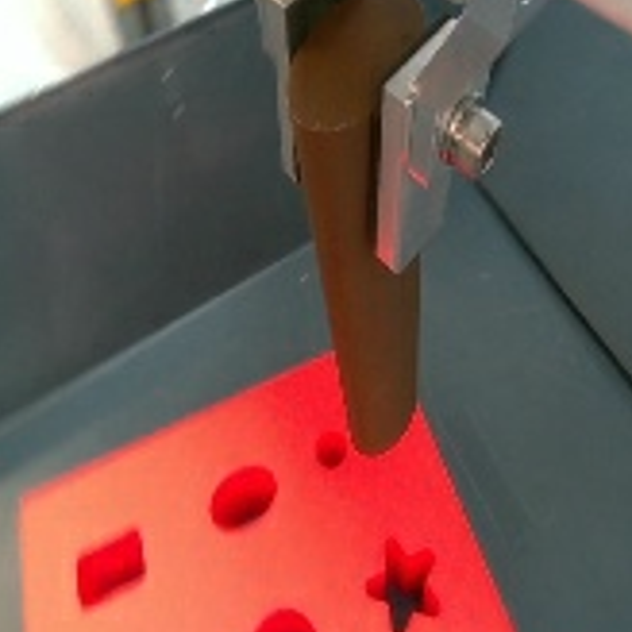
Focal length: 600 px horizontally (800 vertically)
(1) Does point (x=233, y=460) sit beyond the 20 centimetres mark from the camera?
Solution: yes
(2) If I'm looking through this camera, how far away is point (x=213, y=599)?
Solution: 31.0 centimetres
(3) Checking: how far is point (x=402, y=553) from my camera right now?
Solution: 31.6 centimetres
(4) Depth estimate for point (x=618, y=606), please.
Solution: 33.9 centimetres
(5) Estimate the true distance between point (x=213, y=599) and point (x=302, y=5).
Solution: 24.7 centimetres
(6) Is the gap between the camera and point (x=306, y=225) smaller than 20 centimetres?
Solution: no
